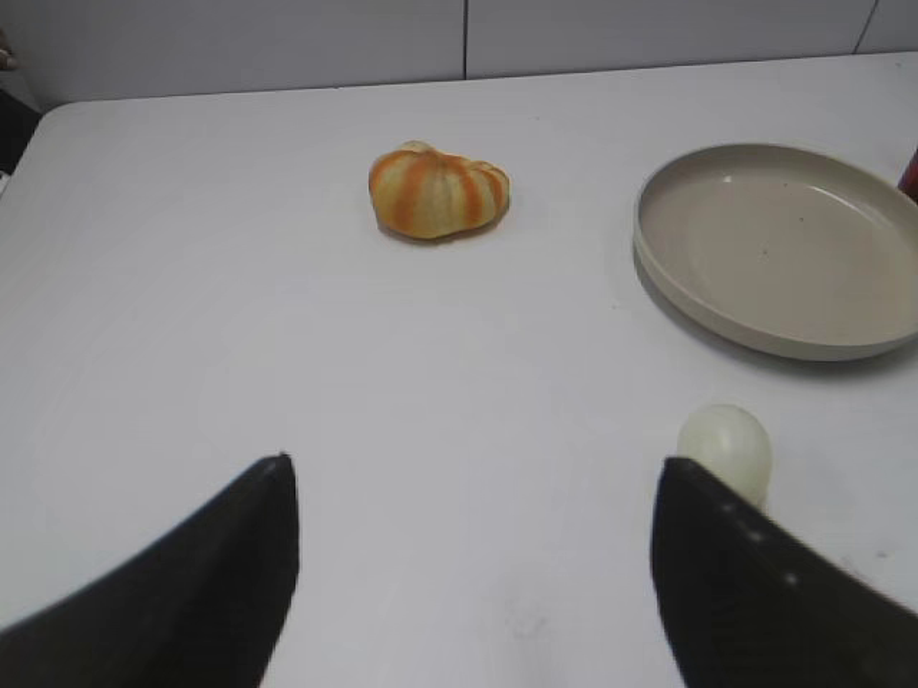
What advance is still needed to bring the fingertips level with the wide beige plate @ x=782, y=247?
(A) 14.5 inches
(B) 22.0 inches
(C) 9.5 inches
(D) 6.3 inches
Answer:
A
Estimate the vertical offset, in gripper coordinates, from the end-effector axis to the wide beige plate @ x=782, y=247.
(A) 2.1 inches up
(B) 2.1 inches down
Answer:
B
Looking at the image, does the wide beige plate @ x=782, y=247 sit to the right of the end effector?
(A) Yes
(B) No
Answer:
A
